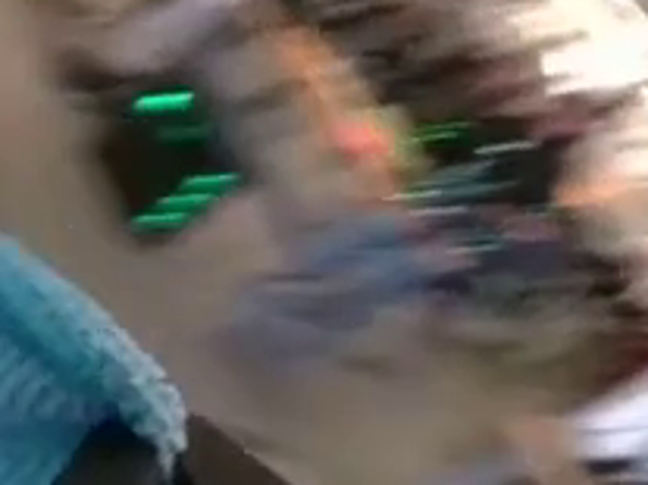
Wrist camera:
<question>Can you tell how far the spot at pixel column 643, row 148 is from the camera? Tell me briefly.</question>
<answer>About 14.9 ft.</answer>
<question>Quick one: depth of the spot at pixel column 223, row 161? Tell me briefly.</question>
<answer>About 14.1 ft.</answer>
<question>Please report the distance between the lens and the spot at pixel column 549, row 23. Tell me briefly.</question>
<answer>About 14.9 ft.</answer>
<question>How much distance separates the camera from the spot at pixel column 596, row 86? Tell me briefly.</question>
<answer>About 14.9 ft from the camera.</answer>
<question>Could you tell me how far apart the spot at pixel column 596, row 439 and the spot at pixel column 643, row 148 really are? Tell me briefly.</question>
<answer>Approximately 3.9 ft.</answer>
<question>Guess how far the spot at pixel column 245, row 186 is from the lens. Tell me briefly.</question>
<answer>Maybe 14.2 ft.</answer>
